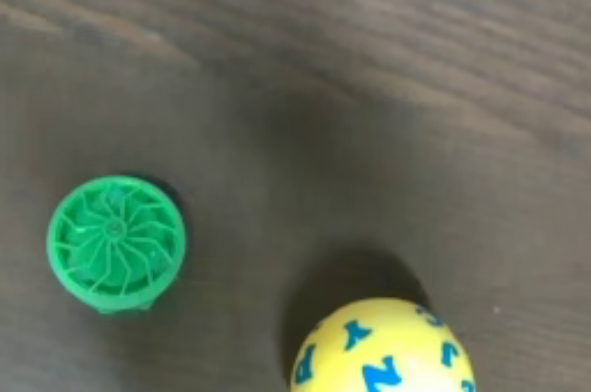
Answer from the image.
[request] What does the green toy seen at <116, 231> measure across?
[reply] Width-wise, the green toy seen at <116, 231> comes in at 5.2 cm.
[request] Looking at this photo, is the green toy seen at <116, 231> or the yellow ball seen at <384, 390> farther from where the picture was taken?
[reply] For the green toy seen at <116, 231> versus the yellow ball seen at <384, 390>, the deeper object is the green toy.
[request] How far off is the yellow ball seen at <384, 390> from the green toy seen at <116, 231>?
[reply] The 3D distance between the green toy seen at <116, 231> and the yellow ball seen at <384, 390> comes to 11.6 cm.
